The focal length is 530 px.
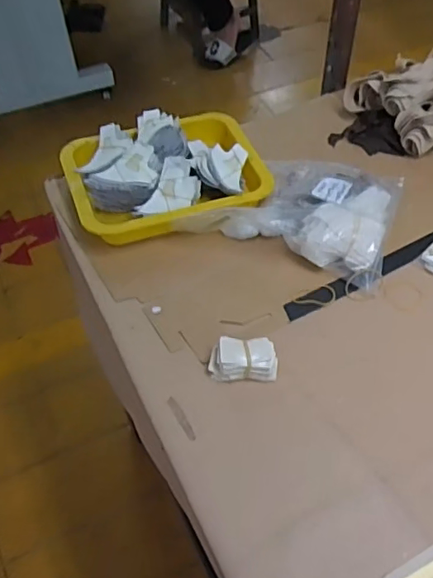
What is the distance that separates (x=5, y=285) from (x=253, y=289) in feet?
3.39

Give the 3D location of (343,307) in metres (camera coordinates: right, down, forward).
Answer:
(0.151, 0.025, 0.628)

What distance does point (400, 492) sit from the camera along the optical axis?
0.48m

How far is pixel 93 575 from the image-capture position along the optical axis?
107.1 cm

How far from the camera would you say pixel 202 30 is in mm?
2153

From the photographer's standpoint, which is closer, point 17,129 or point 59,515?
point 59,515

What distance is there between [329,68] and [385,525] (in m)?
0.70

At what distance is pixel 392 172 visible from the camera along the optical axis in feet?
2.52

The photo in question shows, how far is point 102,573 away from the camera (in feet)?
3.52

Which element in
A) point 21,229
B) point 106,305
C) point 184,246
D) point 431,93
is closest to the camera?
point 106,305

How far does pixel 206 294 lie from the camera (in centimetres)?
64.3

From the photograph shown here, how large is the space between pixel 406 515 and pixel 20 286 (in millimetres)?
1250

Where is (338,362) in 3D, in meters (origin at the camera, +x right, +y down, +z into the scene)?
(0.136, 0.084, 0.583)

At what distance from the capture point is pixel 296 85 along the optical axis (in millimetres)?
2105

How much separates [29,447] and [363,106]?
1018 mm

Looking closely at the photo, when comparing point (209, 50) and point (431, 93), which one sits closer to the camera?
point (431, 93)

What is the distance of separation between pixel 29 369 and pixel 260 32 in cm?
162.7

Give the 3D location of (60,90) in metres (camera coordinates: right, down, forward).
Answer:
(-0.493, -0.615, 1.828)

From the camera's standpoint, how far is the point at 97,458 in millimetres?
1223

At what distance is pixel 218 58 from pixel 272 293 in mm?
1713

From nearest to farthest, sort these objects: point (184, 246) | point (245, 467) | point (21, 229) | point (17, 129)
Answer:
point (245, 467) → point (184, 246) → point (21, 229) → point (17, 129)

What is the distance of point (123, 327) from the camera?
61.1 cm

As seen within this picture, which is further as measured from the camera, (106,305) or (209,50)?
(209,50)
